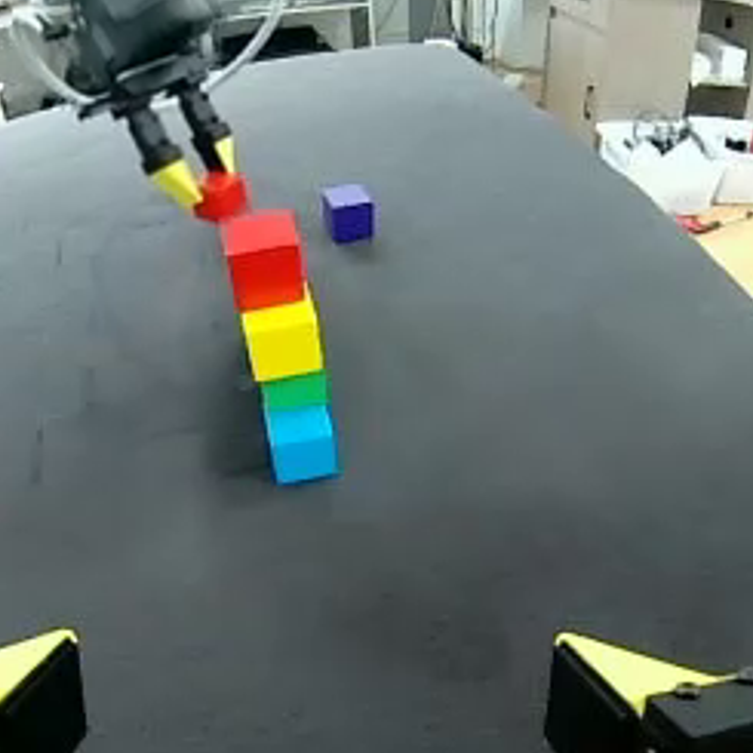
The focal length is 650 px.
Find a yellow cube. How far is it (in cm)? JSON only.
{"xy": [287, 348], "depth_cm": 27.7}
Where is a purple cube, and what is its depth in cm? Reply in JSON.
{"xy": [348, 207], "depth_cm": 44.8}
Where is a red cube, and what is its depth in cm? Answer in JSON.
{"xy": [259, 241], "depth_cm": 26.3}
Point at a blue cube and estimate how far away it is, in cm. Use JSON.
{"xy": [299, 431], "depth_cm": 30.7}
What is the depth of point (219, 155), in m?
0.473
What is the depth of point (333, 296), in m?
0.425
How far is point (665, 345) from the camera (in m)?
0.372
